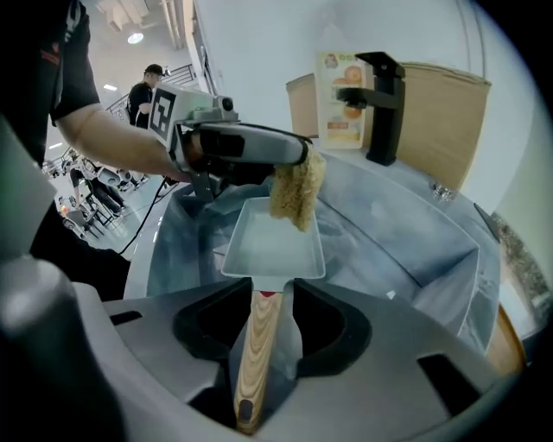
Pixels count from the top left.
Which is further into the scene, the spot at (x=300, y=117) or the spot at (x=265, y=245)? Answer in a sentence.
From the camera's viewpoint, the farther of the spot at (x=300, y=117) and the spot at (x=265, y=245) is the spot at (x=300, y=117).
How big is the depth gap between the spot at (x=309, y=103) and the spot at (x=181, y=183)? Answer in a sentence.
The spot at (x=309, y=103) is more remote from the camera than the spot at (x=181, y=183) by 0.070 meters.
How far are the spot at (x=181, y=183) and the spot at (x=300, y=117) from each other? Answer in a sentence.
The segment joining the spot at (x=181, y=183) and the spot at (x=300, y=117) has a length of 0.493 meters.
